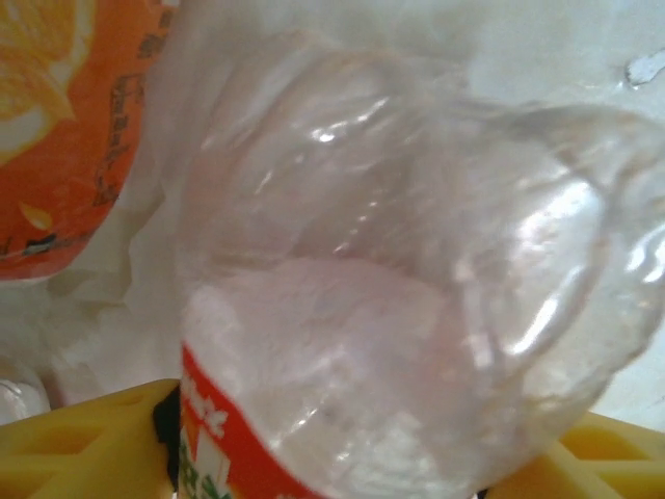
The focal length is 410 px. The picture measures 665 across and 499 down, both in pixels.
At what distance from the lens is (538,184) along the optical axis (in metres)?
0.08

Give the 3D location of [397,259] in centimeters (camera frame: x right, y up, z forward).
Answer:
(1.4, -0.1, 8.2)

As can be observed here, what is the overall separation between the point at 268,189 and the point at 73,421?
0.06 metres

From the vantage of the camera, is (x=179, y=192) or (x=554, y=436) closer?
(x=554, y=436)

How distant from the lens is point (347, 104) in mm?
82

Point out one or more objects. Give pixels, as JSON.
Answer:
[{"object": "clear bottle", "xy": [395, 291]}]

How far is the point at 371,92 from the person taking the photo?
0.269 ft

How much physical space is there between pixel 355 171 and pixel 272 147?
18mm

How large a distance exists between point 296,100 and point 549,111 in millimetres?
51

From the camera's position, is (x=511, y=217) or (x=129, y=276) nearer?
(x=511, y=217)

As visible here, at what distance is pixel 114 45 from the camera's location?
0.05 m

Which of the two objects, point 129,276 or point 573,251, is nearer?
point 573,251

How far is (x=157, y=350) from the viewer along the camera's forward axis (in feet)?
0.38

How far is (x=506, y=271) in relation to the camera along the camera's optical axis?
82 millimetres

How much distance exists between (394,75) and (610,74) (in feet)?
0.14

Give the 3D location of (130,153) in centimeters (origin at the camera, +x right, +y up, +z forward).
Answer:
(-3.3, 1.7, 6.9)

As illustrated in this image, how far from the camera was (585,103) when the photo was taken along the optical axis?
81mm

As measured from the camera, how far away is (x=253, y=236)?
8.6 centimetres
